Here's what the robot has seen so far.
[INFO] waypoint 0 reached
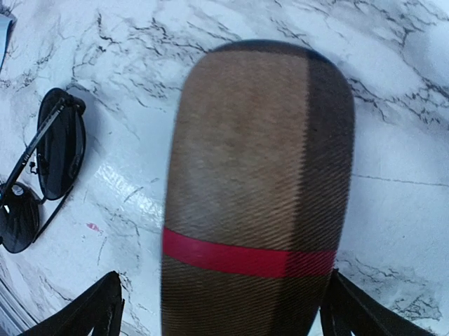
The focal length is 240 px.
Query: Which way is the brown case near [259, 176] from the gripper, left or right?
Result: Right
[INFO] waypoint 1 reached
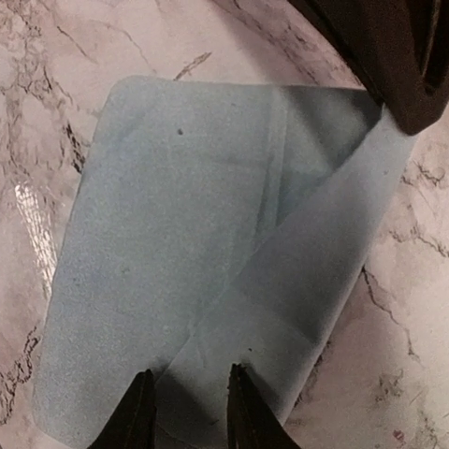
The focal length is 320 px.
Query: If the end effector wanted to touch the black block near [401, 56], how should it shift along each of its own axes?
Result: Right: 4.0 cm / up: 9.6 cm / back: 0.5 cm
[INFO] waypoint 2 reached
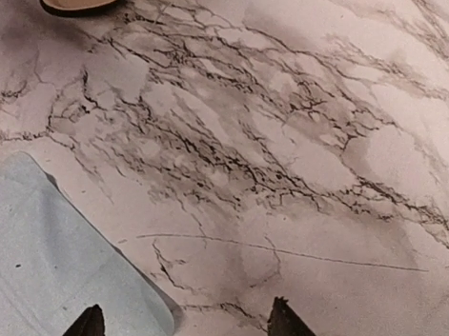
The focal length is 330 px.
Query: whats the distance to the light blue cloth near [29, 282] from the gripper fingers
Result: Approximately 11.1 cm
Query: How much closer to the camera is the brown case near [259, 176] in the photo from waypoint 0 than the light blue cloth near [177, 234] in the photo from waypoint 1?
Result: 3.8 cm
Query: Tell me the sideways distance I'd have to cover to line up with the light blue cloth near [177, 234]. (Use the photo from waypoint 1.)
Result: Left: 0.4 cm
